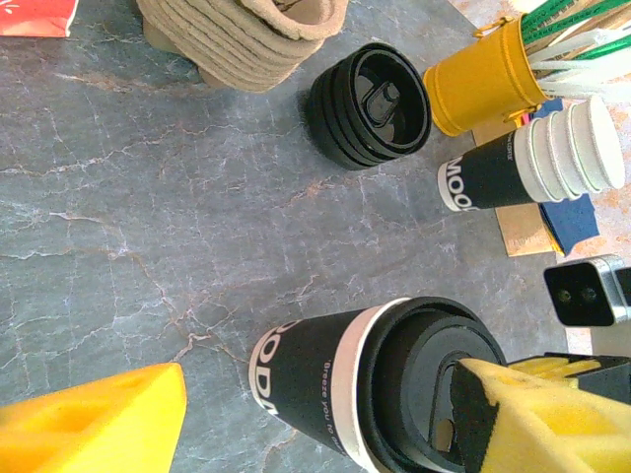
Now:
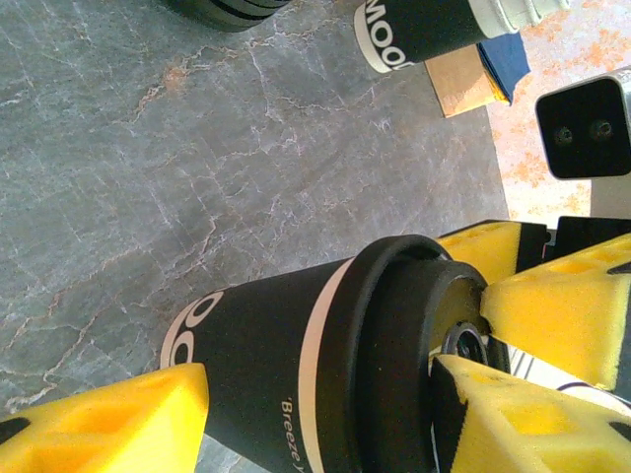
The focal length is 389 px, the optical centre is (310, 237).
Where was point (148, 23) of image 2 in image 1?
[306, 158]
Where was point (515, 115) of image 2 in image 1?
hidden
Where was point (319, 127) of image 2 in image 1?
[396, 238]
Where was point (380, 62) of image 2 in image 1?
[452, 203]
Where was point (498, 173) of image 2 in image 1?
hidden
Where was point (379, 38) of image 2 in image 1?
[453, 187]
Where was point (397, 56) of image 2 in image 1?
[466, 201]
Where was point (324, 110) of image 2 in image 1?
[402, 228]
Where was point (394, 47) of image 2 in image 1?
[464, 195]
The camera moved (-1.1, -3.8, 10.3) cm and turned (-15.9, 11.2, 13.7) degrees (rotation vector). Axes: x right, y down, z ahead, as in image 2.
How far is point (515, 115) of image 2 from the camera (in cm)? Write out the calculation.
Same point in image 1: hidden, so can't triangulate
Estimated depth: about 63.5 cm
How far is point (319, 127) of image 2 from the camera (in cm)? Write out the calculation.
Same point in image 1: (396, 238)
Lens distortion: small
Without the rotation = (396, 238) rotated by (15.9, -11.2, -13.7) degrees = (305, 117)
Disparity in x = 305 - 319 = -14 px
Pixels from centre = 305 - 310 = -5 px
Depth = (focal length * move right - pixels from centre * move ahead) / disparity = (389 * (-1.1) - (-5) * 10.3) / (-14) = (-427.9 - (-51.5)) / (-14) = -376.4 / (-14) = 26.9 cm
